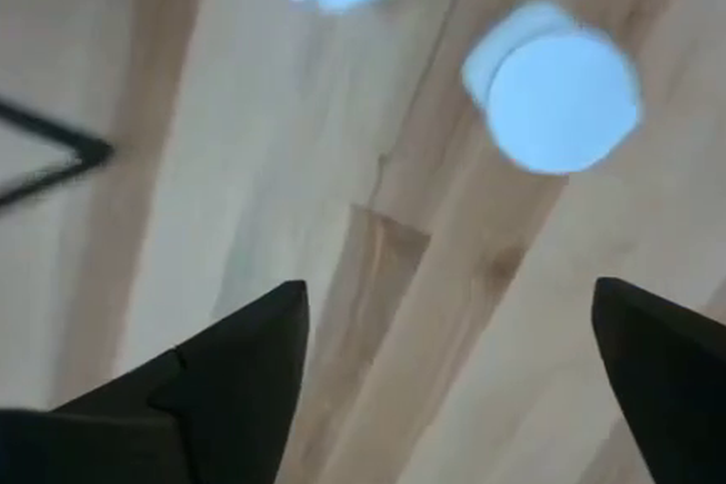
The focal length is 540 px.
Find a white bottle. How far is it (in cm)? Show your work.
Location: (549, 74)
Endpoints: (497, 145), (607, 35)
Apparent span = sqrt((607 - 497)^2 + (145 - 35)^2) = 156 px
Physical span ≈ 4.0 cm
Distance from the camera = focal length * physical span / apparent span = 540 * 4.0 / 156 = 13.8 cm
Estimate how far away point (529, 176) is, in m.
0.241
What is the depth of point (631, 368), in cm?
9.2
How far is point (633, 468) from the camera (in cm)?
29.6
